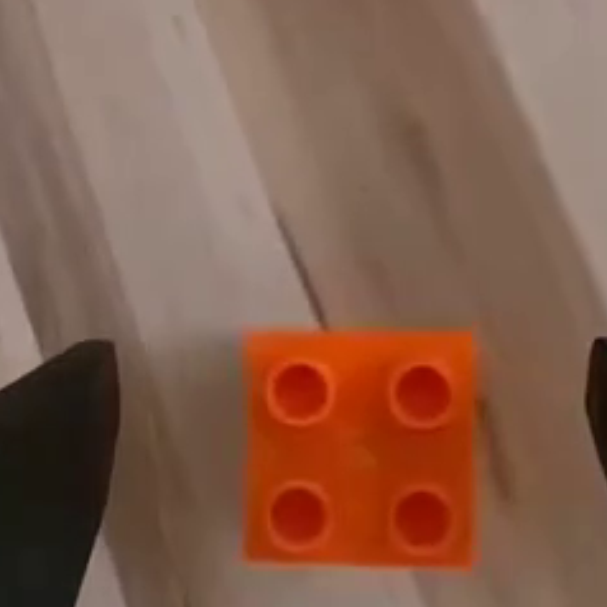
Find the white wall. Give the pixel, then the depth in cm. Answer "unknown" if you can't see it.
unknown
Point to the orange four-stud block, then give the depth in cm. Answer "unknown" if you can't see it.
<363, 447>, 10.9 cm
